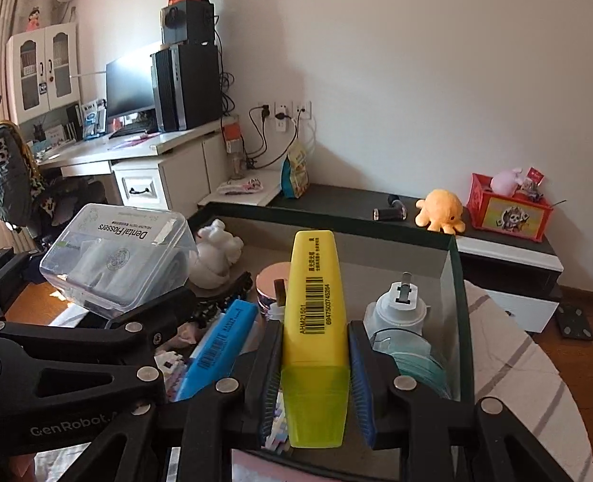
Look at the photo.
nearer the camera, the spot at pixel (196, 268) or the spot at pixel (356, 85):
the spot at pixel (196, 268)
nearer the camera, the spot at pixel (428, 330) or the spot at pixel (232, 101):
the spot at pixel (428, 330)
nearer the camera, the spot at pixel (499, 204) or the spot at pixel (425, 132):
the spot at pixel (499, 204)
camera range to the spot at pixel (183, 166):
1.031 m
